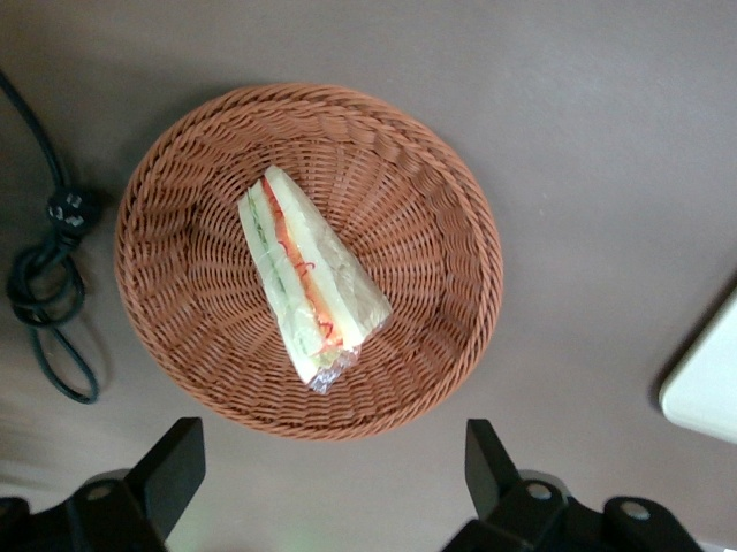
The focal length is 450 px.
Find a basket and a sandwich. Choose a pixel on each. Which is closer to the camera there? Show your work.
Basket: at (466, 230), depth ~ 32.4 cm
Sandwich: at (305, 277), depth ~ 29.1 cm
Depths: 29.1 < 32.4
Closer to the camera: sandwich
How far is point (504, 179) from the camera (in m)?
0.35
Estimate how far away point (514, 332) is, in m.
0.41
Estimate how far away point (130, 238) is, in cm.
32.4
